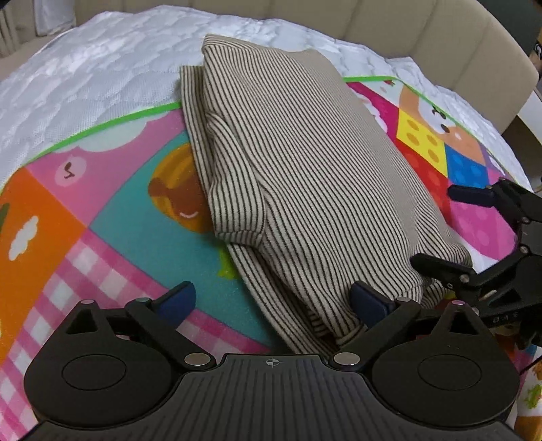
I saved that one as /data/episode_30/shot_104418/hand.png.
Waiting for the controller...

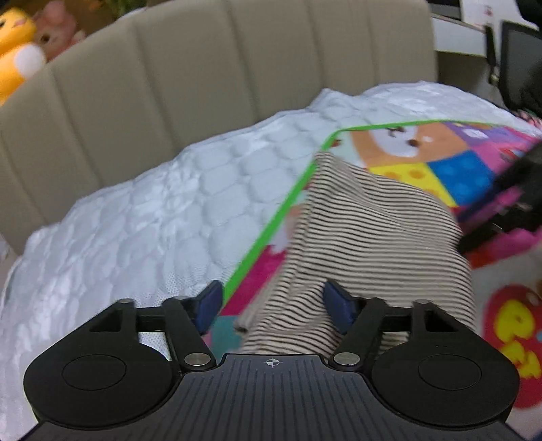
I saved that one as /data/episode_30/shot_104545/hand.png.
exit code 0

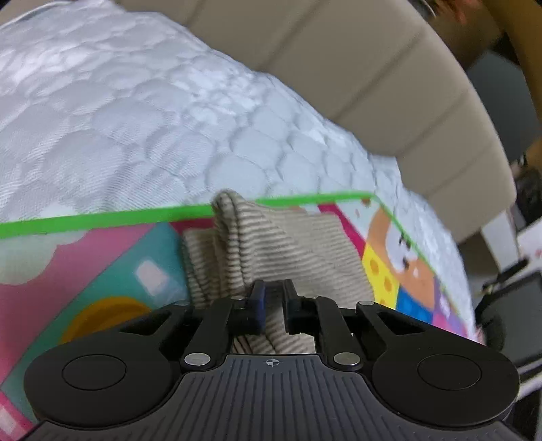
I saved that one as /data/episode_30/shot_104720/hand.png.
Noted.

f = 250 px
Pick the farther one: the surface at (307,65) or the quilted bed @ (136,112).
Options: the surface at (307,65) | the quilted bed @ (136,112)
the surface at (307,65)
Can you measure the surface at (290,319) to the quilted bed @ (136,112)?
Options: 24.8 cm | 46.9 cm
24.8 cm
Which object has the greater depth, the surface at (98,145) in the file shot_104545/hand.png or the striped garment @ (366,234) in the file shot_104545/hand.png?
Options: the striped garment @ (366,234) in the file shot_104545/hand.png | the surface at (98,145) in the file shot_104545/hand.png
the surface at (98,145) in the file shot_104545/hand.png
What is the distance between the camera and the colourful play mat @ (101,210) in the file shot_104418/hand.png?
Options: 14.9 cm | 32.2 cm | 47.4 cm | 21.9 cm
14.9 cm
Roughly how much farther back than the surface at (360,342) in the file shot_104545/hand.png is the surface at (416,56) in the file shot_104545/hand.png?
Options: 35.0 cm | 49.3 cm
49.3 cm
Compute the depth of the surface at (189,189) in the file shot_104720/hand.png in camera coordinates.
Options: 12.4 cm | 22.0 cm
22.0 cm
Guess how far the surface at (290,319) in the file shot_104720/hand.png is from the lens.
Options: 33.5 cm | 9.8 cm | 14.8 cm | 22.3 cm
9.8 cm
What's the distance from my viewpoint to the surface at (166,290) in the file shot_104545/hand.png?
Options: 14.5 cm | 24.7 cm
24.7 cm
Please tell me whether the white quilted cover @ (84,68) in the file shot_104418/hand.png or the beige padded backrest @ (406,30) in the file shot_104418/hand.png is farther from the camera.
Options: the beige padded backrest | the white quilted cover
the beige padded backrest
